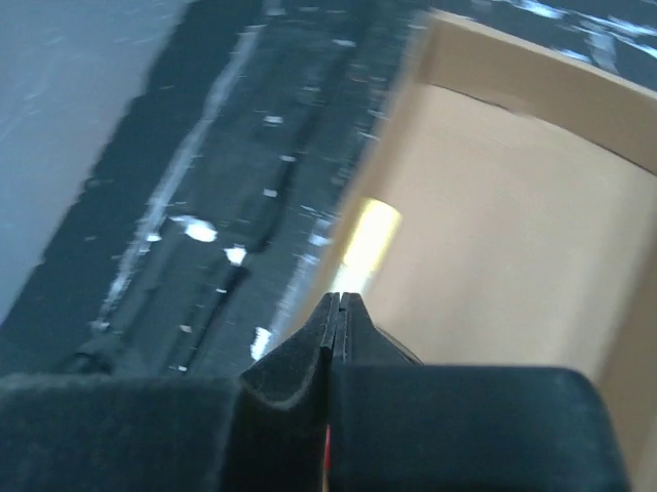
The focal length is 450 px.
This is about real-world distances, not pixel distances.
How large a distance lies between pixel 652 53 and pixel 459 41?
0.578ft

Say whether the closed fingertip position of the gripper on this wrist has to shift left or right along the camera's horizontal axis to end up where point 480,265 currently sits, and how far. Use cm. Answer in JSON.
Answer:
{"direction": "right", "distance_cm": 9.4}

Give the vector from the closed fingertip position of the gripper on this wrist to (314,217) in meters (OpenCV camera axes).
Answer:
(-0.013, -0.038, 0.153)

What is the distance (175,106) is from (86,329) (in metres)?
0.159

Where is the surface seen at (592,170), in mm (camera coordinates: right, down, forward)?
(173, -49, 277)

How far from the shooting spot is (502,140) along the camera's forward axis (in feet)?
0.933

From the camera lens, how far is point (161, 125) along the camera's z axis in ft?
1.029

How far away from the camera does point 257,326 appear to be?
0.291m

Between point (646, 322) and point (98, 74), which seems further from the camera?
point (98, 74)

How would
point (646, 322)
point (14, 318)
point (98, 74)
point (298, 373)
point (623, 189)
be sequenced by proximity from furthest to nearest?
1. point (98, 74)
2. point (14, 318)
3. point (623, 189)
4. point (646, 322)
5. point (298, 373)

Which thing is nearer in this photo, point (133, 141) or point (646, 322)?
point (646, 322)

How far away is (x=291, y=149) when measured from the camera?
31.1 cm

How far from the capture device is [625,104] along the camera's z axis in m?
0.233

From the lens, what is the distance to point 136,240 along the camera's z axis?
30.1 cm

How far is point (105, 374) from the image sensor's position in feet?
0.942

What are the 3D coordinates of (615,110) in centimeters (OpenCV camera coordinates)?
(16.4, -7.8, 24.1)

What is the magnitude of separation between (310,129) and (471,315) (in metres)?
0.168

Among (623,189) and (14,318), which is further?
(14,318)

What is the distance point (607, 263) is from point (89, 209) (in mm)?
340

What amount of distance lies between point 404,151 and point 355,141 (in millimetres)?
39

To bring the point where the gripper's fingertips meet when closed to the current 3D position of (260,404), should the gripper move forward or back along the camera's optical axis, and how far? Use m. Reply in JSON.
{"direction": "back", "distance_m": 0.107}

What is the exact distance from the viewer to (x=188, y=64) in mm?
320

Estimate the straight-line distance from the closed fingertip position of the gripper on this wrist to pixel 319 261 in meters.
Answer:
0.141

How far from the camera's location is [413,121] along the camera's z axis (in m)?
0.287

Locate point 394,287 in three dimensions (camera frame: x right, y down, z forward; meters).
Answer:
(0.043, 0.026, 0.282)

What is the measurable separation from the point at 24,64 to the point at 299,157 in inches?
8.00

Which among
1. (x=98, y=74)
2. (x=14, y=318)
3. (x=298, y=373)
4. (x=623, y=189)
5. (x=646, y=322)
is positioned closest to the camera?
(x=298, y=373)
